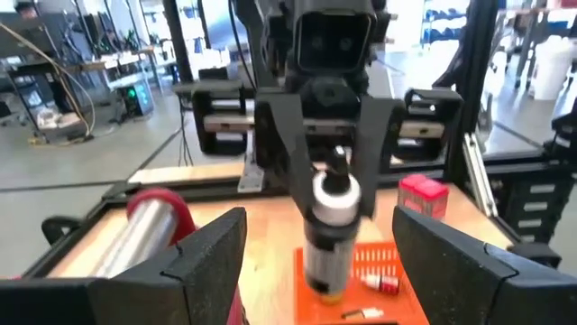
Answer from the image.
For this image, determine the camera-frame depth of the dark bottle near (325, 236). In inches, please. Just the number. 6.3
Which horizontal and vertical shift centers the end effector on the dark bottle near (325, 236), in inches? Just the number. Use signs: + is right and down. +0.3, +1.4
